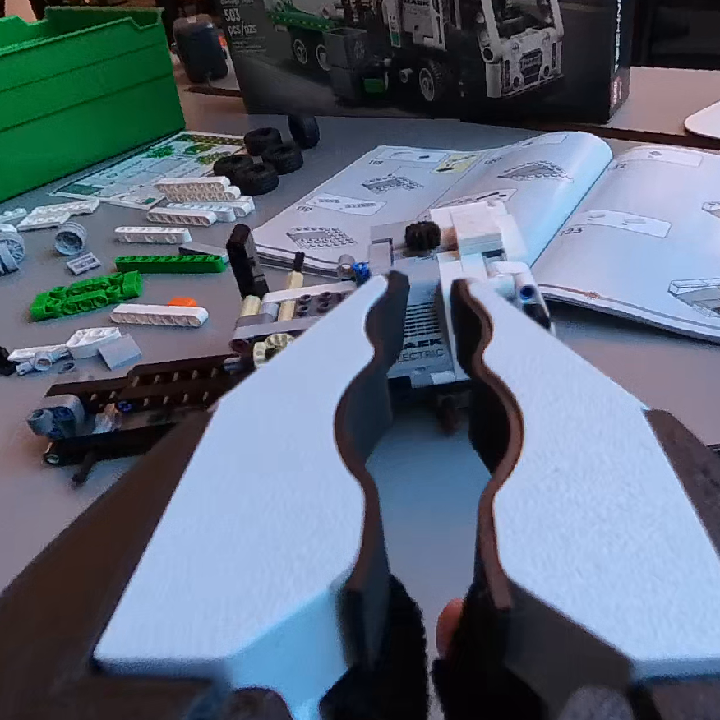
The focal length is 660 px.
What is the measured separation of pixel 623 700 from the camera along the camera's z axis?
0.059 m

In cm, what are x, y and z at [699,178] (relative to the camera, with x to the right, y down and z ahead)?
(19.7, -10.5, 35.9)

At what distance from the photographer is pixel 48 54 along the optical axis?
543 mm

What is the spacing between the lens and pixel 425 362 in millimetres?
232

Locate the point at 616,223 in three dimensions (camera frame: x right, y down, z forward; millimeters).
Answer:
(136, -72, 334)

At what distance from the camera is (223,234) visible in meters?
0.446

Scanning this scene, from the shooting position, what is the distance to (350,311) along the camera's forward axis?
12.0cm

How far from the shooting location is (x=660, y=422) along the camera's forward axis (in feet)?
0.292

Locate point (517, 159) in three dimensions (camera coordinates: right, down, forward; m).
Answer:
(0.102, -0.128, 0.409)

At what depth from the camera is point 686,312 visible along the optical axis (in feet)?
0.909

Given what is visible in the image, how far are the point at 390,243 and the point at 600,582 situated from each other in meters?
0.198

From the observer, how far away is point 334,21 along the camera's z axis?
55.7 centimetres

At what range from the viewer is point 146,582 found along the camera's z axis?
0.244 feet
